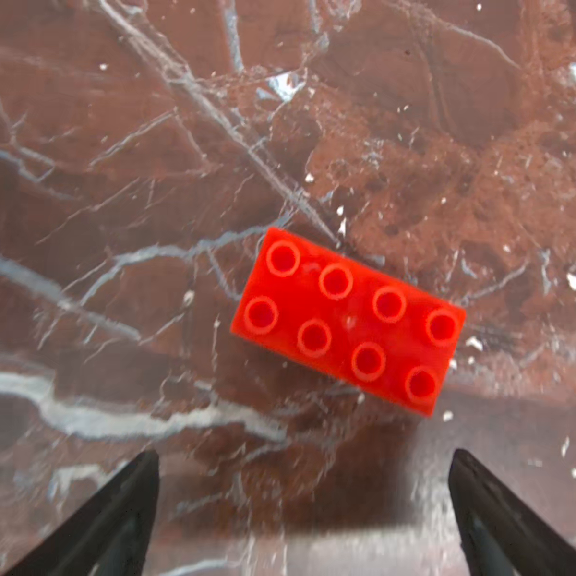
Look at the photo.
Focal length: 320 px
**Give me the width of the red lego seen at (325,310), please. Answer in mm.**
31 millimeters.

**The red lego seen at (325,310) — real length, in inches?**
2.5 inches.

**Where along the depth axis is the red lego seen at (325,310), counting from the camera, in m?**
0.094 meters.

